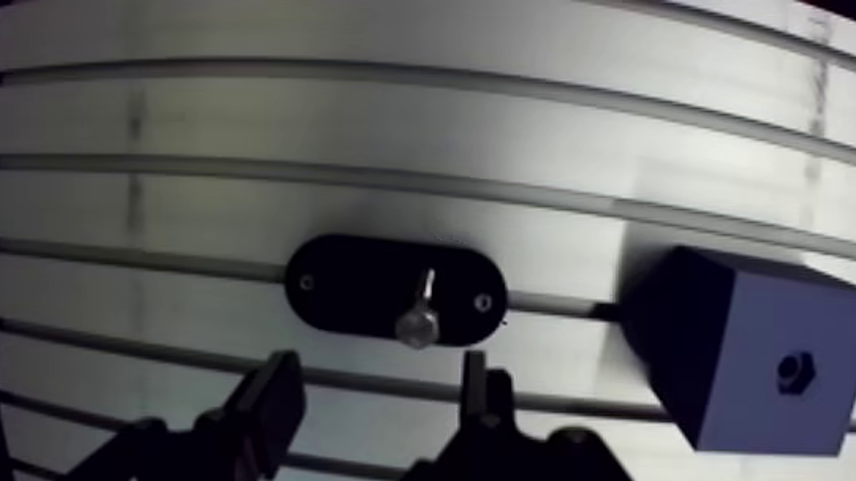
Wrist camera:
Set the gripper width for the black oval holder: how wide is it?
45 millimetres.
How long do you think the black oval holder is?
104 millimetres.
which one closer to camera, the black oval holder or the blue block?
The blue block.
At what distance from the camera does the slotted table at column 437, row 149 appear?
268 millimetres.
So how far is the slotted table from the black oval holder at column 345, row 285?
75 millimetres.
